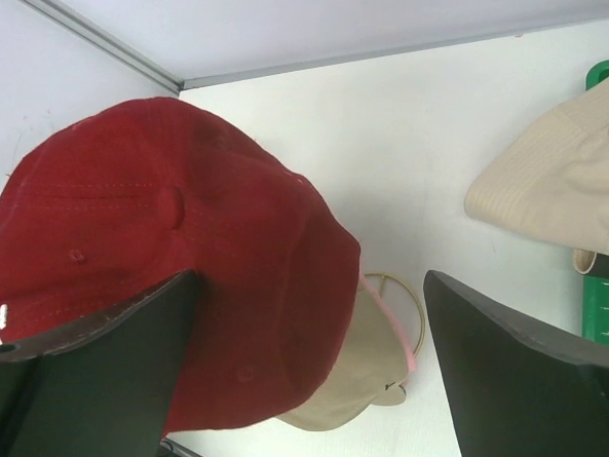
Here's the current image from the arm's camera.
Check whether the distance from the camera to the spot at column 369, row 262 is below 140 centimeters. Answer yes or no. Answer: Yes
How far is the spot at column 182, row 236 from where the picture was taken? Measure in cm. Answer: 16.0
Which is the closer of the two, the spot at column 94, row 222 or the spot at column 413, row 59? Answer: spot at column 94, row 222
